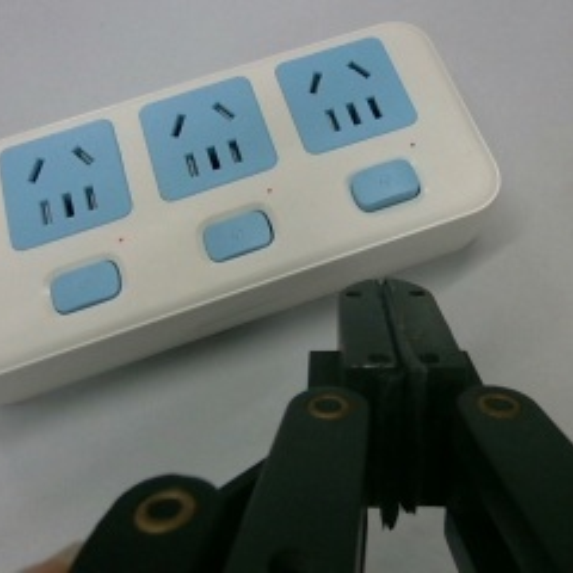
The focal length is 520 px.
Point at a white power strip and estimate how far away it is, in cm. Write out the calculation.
Position in the image: (185, 208)
Edge pixels: (145, 97), (217, 330)
Span in the image = √((217 − 145)² + (330 − 97)²) = 244 px
Real span ≈ 7.3 cm
Depth = focal length × real span / span in the image = 520 × 7.3 / 244 = 15.6 cm
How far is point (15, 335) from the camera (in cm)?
13.3
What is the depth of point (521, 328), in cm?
15.9
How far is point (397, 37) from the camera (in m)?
0.16
